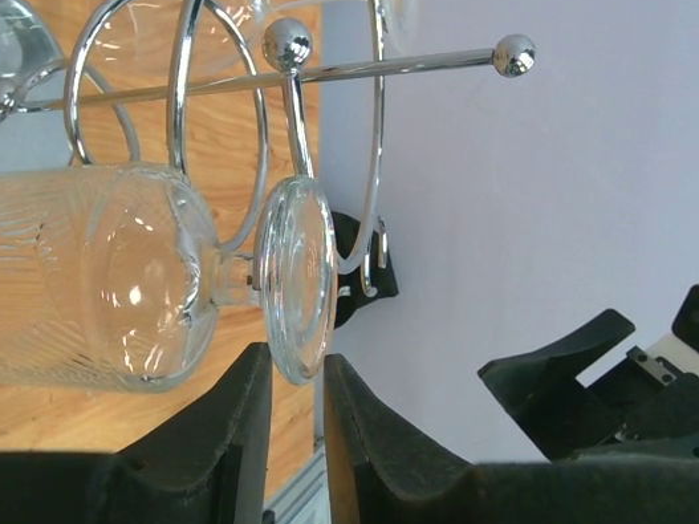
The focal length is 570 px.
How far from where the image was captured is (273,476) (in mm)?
726

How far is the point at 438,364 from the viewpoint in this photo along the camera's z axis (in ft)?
2.81

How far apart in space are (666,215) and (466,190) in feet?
0.80

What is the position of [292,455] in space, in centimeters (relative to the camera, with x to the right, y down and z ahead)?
(-8.0, 26.9, 78.2)

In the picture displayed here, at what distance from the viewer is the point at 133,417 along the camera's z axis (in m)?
0.47

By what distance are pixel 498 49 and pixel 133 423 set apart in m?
0.41

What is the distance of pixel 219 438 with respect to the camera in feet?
0.27

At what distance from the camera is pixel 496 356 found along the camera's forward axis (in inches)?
32.57

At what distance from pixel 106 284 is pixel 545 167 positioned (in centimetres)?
73.0

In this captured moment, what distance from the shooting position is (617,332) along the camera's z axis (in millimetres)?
389

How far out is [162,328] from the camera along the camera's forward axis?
14.6 cm

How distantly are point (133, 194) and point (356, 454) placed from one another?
105 mm

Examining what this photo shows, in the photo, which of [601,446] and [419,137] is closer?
[601,446]

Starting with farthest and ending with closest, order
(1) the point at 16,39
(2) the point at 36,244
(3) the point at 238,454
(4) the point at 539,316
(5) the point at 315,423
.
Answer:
(5) the point at 315,423, (4) the point at 539,316, (1) the point at 16,39, (2) the point at 36,244, (3) the point at 238,454

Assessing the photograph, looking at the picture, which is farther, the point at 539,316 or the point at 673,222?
the point at 539,316

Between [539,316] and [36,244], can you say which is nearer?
[36,244]

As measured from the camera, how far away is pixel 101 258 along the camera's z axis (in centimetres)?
13.8

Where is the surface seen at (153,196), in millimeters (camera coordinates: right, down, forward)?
(-54, -18, 153)

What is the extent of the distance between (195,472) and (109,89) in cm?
40.2

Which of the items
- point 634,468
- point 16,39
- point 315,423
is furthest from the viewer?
point 315,423

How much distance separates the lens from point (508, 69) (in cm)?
20.8

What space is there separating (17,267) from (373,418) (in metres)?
0.10

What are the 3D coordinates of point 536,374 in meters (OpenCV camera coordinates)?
(0.119, 0.073, 0.376)
